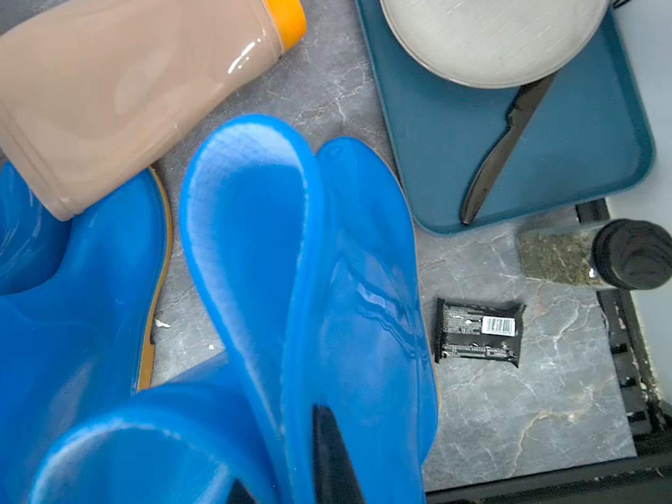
(1) If a scanner read this picture from top to bottom, which of the black packet at (480, 332) or the jar at (591, 255) would get scanned last?
Solution: the black packet
(2) If this photo were flipped vertically, would the jar at (591, 255) appear on the left or right side of the gripper?
Solution: right
(3) If rows were numbered upward starting from the bottom edge, which of the black packet at (480, 332) or the jar at (591, 255) would be in a higher-numbered row?
Solution: the jar
